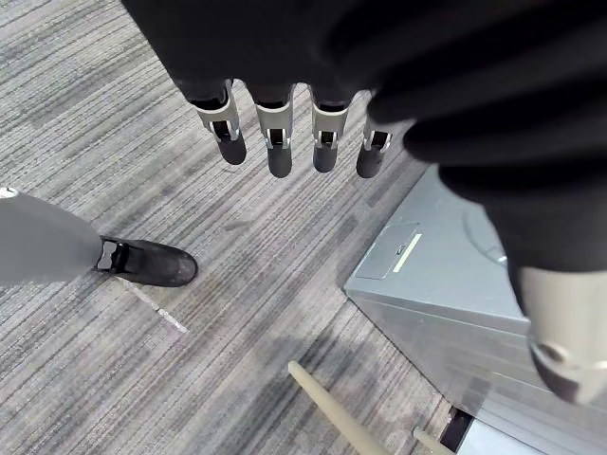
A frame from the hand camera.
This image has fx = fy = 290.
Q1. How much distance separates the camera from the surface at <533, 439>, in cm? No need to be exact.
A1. 55

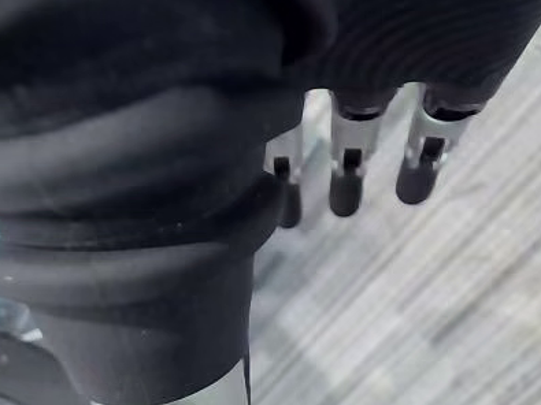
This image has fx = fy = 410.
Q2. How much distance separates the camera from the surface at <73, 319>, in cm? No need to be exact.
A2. 7

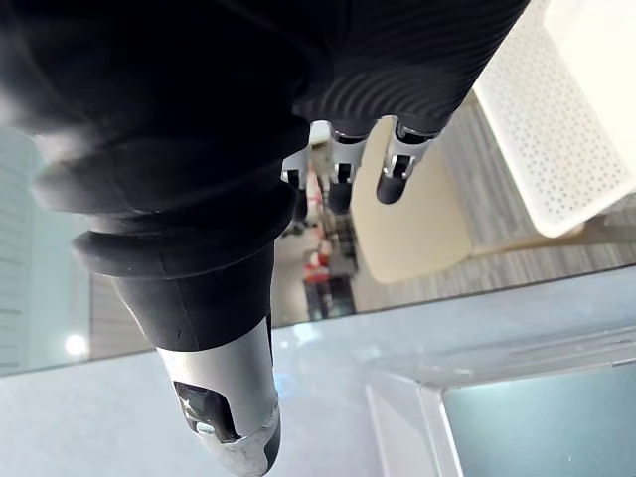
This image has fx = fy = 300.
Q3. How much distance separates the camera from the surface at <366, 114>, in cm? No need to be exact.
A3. 9

